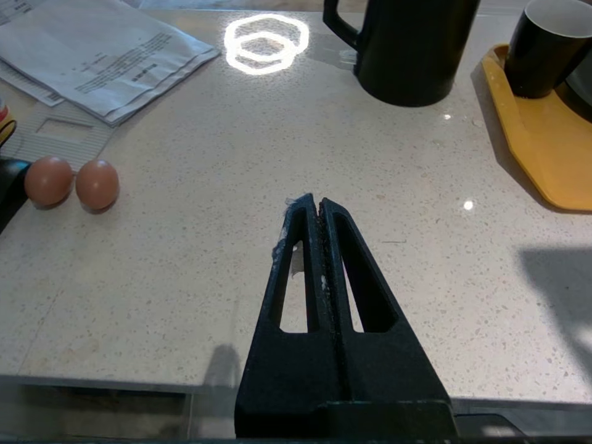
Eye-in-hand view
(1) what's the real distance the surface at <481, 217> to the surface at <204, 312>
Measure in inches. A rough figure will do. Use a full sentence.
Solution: The vector from the surface at <481, 217> to the surface at <204, 312> has a length of 12 inches.
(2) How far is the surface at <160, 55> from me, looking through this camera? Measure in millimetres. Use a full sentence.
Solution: The distance between the lens and the surface at <160, 55> is 596 millimetres.
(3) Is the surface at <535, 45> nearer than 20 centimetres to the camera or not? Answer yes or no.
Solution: no
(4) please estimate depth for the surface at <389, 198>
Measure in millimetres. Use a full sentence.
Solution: The range from the camera to the surface at <389, 198> is 463 millimetres.
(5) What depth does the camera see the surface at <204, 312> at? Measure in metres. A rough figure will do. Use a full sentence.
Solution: The depth of the surface at <204, 312> is 0.38 metres.
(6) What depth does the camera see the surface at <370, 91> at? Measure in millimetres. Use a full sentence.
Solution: The surface at <370, 91> is at a depth of 562 millimetres.
